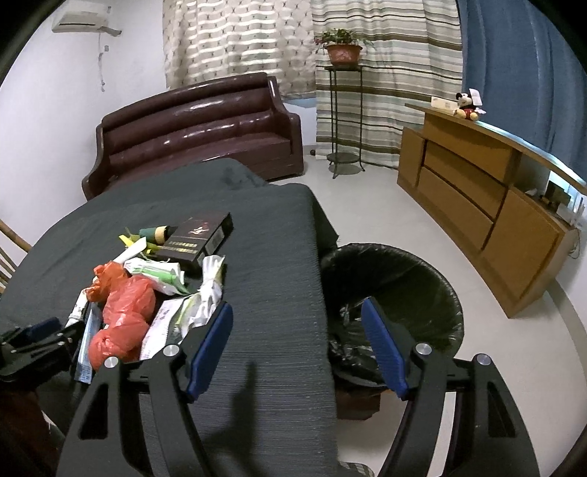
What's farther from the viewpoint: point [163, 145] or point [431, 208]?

Point [163, 145]

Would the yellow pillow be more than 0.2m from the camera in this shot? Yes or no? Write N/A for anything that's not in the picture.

N/A

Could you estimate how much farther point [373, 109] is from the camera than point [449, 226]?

Approx. 0.59m

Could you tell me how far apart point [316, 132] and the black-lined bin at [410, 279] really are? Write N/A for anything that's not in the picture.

Approx. 2.16m

